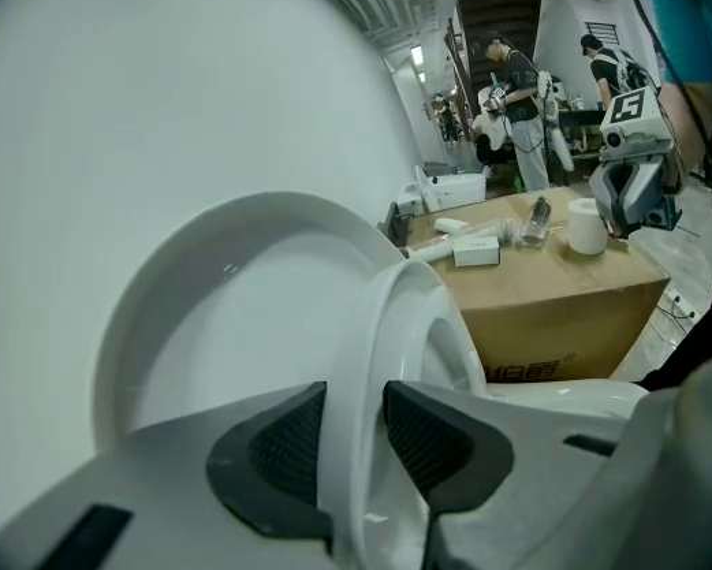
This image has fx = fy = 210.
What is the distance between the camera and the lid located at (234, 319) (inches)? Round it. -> 4
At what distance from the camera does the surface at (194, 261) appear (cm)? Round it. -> 9
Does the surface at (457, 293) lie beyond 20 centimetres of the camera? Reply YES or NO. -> YES.
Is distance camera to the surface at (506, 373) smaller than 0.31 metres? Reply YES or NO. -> NO.
